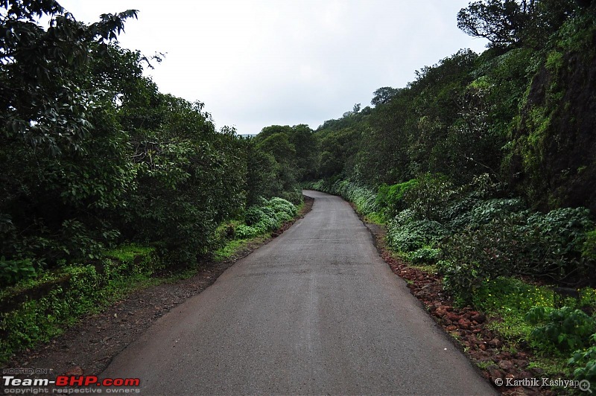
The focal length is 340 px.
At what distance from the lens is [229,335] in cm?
489

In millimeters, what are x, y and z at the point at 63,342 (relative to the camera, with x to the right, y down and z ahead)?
(-3227, 1985, 4656)

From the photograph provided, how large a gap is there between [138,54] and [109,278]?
20.6 ft

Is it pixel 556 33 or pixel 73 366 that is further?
pixel 556 33

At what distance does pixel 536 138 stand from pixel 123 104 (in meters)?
10.9

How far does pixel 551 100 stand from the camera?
8.69 m

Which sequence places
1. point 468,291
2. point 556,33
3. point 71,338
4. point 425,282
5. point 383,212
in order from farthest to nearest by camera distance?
point 383,212 → point 556,33 → point 425,282 → point 468,291 → point 71,338

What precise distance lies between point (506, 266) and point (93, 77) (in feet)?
29.9

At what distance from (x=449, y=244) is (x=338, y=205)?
2512 cm

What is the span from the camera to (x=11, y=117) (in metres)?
3.63

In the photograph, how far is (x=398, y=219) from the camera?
14695 millimetres

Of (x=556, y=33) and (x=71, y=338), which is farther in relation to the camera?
(x=556, y=33)

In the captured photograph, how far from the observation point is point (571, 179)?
737 cm

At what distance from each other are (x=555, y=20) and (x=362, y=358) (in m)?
11.8

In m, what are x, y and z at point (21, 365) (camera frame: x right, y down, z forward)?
(-3.29, 1.99, 4.03)

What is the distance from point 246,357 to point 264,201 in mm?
17360

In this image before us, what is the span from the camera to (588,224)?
6.29 metres

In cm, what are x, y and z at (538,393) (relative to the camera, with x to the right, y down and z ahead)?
(241, 196, 340)

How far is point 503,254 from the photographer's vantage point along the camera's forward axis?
5.98 m

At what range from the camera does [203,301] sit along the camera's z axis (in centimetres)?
651

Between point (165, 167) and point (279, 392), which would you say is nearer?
point (279, 392)

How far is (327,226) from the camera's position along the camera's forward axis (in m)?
18.6

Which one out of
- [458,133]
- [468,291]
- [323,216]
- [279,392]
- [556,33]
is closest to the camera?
[279,392]
